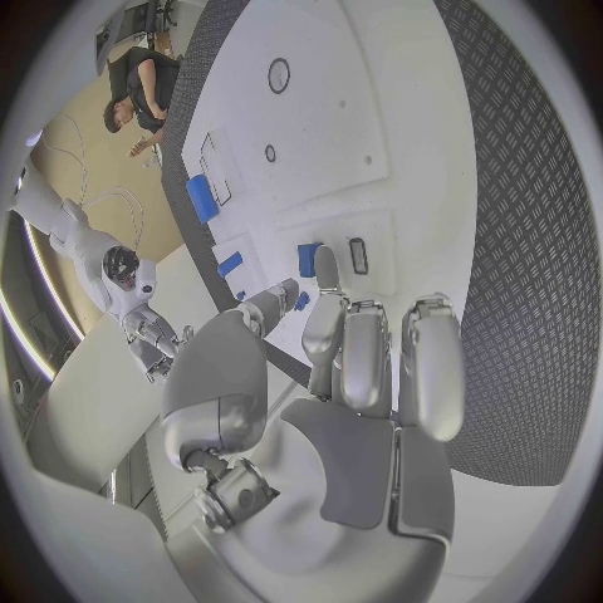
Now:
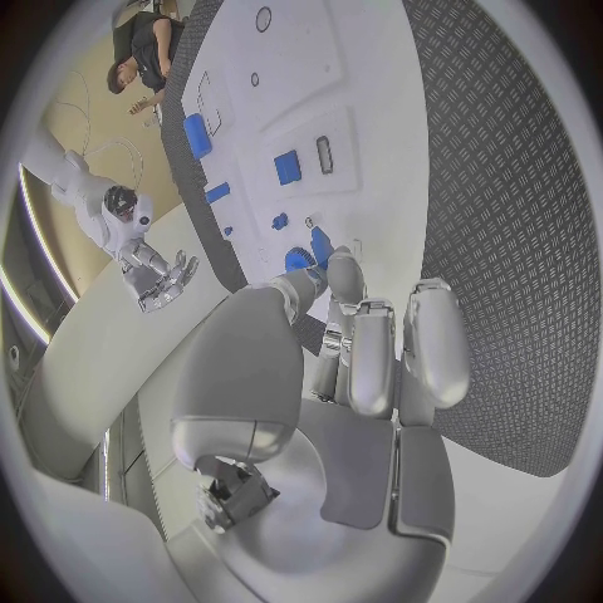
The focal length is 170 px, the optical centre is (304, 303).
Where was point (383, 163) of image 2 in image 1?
[423, 271]
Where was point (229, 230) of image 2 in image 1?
[242, 294]
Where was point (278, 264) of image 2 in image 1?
[298, 335]
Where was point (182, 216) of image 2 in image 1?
[187, 260]
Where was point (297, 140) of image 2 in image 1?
[325, 233]
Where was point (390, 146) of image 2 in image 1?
[431, 255]
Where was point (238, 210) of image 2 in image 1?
[252, 280]
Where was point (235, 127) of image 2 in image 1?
[247, 199]
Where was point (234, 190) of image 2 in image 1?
[247, 261]
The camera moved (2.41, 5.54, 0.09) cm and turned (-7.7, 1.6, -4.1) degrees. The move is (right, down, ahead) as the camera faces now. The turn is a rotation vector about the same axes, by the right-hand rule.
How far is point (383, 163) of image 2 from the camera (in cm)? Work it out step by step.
Match in image 1: (423, 271)
Lens distortion: too large to triangulate
Depth by eye ≈ 9.9 cm
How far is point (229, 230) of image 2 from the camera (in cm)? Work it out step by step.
Match in image 1: (242, 294)
Lens distortion: too large to triangulate
Depth by eye ≈ 28.9 cm
